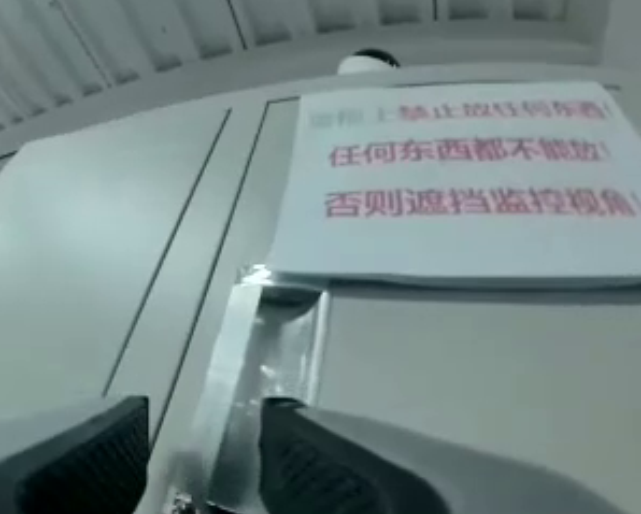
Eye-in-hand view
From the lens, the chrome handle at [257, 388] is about 4.4 in away.
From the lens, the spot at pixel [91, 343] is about 4.9 in away.
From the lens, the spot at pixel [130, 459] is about 3.0 in away.
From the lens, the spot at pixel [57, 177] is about 8.4 in away.
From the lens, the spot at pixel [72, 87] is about 48.1 in away.
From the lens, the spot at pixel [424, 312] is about 5.0 in away.
